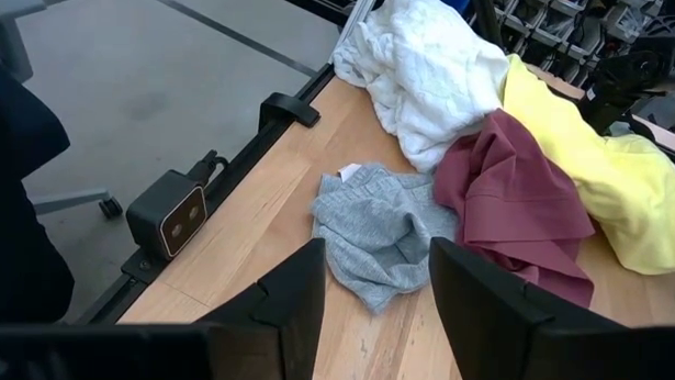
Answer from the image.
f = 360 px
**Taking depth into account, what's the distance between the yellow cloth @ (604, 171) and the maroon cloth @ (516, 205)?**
9 centimeters.

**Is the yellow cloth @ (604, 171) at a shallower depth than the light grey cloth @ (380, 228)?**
No.

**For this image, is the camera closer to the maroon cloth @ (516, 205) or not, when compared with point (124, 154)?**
Yes.

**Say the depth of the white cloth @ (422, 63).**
38 centimeters.

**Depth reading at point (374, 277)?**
28 centimeters.

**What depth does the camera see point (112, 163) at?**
125 centimeters.

